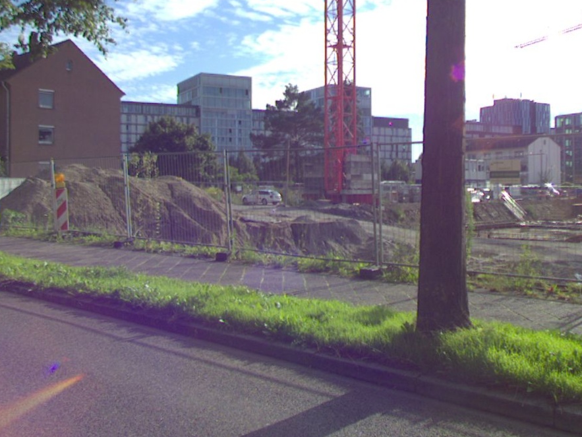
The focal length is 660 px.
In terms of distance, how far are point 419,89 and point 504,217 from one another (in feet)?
245

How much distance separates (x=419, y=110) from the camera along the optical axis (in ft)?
17.7

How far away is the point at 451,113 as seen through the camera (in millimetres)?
5293

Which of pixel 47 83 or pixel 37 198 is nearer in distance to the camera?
pixel 37 198

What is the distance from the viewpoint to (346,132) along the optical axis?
57394 mm

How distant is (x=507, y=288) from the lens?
28148 millimetres

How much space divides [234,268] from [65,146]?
44.9m

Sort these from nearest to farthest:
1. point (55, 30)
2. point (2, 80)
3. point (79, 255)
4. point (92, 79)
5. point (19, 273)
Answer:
1. point (19, 273)
2. point (79, 255)
3. point (55, 30)
4. point (2, 80)
5. point (92, 79)

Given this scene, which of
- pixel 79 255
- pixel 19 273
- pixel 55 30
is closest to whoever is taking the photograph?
pixel 19 273

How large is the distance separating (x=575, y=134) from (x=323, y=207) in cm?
4533

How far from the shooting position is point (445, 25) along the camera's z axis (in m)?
5.24

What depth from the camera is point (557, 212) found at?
76619mm

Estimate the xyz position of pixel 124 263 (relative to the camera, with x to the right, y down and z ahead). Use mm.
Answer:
(-2982, 772, 12010)

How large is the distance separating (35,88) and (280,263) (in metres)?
44.9

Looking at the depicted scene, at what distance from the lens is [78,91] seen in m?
53.0

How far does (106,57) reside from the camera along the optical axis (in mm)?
16104

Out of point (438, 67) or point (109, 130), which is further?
point (109, 130)

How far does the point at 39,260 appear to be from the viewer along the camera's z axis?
12717mm

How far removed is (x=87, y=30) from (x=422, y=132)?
12.2 meters

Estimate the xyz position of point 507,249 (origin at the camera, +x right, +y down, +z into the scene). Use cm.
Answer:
(1233, 168, 3720)

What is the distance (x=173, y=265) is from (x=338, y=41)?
165 ft

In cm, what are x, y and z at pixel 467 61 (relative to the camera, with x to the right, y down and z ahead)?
(147, -127, 536)

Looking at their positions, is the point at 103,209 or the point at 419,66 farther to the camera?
the point at 103,209
